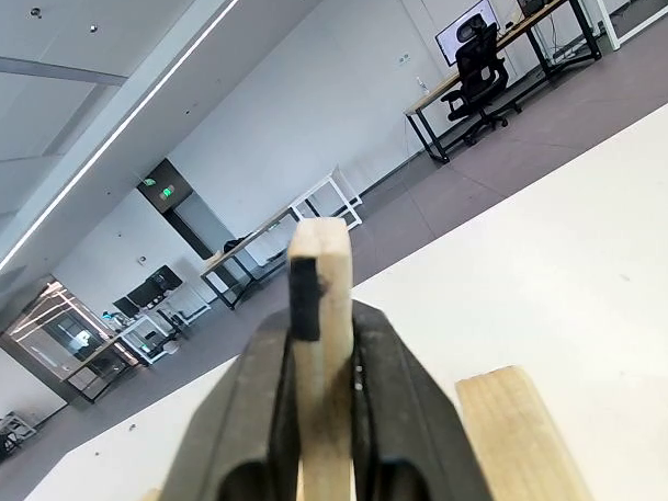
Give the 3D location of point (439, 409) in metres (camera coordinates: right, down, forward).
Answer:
(0.019, 0.029, 0.058)

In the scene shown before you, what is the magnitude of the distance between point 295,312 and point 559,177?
447mm

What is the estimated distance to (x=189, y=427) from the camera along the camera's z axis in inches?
2.27

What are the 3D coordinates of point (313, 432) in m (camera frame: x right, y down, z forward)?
(-0.005, 0.040, 0.070)

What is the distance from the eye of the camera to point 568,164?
16.27 inches

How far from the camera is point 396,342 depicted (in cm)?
7.0

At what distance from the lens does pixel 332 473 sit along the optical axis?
0.072m

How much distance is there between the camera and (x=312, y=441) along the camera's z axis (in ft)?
0.232

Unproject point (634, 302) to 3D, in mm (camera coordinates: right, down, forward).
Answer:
(199, 34, 216)

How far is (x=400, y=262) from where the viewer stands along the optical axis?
18.73 inches

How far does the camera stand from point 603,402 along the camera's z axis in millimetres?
179

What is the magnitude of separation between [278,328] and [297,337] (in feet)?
0.033

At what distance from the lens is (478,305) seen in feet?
0.978

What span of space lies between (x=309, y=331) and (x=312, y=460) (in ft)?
0.100

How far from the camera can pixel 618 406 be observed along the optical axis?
17.3 cm
